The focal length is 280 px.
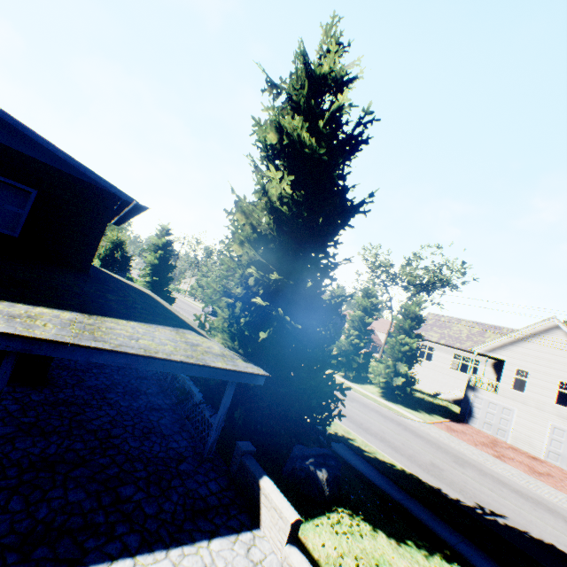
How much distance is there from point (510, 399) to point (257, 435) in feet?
84.2

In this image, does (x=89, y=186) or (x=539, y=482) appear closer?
(x=89, y=186)

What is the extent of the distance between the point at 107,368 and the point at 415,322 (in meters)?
26.0

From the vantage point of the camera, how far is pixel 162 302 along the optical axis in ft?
55.8

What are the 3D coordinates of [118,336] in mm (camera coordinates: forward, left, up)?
(6812, 3970, -1267)

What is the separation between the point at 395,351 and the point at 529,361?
35.3 feet

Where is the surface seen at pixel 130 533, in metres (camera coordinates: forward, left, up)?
(5.40, 2.91, -4.77)

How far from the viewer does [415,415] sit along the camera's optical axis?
24484 mm

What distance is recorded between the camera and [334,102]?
33.7ft

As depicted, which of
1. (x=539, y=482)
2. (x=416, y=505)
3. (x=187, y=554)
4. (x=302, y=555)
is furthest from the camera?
(x=539, y=482)

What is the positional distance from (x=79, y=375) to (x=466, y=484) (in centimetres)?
1780

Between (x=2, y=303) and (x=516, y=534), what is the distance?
1732cm

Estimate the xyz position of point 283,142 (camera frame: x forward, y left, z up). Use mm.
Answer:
(9508, 15, 4739)

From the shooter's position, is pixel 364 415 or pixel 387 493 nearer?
pixel 387 493

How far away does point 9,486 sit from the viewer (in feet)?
18.1

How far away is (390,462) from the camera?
12586 mm

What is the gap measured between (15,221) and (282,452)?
744 inches

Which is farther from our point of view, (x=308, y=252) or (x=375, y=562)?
(x=308, y=252)

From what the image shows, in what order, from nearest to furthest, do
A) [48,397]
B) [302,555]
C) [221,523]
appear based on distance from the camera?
[302,555], [221,523], [48,397]

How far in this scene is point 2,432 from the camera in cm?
686

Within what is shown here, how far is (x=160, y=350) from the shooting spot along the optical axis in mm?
7078

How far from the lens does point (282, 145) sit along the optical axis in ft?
31.3

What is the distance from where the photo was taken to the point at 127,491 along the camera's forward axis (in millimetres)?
6363
